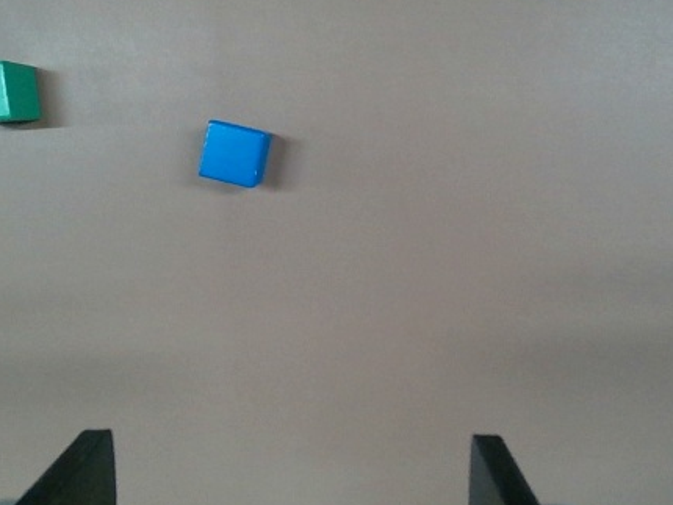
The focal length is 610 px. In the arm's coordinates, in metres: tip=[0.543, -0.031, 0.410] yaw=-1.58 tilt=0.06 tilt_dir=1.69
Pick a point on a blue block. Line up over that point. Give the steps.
Blue block: at (235, 149)
Spot straight below the gripper: (350, 238)
Error right in the picture ≈ -0.095 m
Error up in the picture ≈ 0.084 m
Picture right, in the arm's axes = (cos(yaw), sin(yaw)) = (cos(-1.58), sin(-1.58)) = (-0.009, -1.000)
Picture up, in the arm's axes = (-sin(yaw), cos(yaw)) = (1.000, -0.009)
Move = error right × picture right + error up × picture up = -0.095 × (-0.009, -1.000) + 0.084 × (1.000, -0.009) = (0.085, 0.094) m
New position = tip + move = (0.543, -0.031) + (0.085, 0.094) = (0.628, 0.063) m
Distance to move = √(0.085² + 0.094²) = 0.127 m
Lined up already (within 0.02 m)? 0.127 ≥ 0.02, so no
